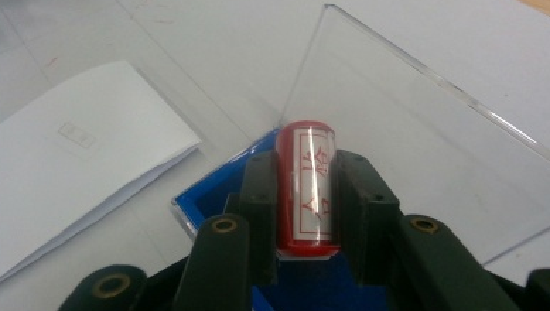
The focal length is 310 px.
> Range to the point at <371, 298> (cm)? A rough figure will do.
16 centimeters.
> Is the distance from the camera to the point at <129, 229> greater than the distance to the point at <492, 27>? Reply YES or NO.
NO.
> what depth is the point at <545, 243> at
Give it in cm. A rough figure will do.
19 centimeters.
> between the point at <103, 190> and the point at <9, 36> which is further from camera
The point at <9, 36>.
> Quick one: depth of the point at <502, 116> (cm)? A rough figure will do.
23 centimeters.
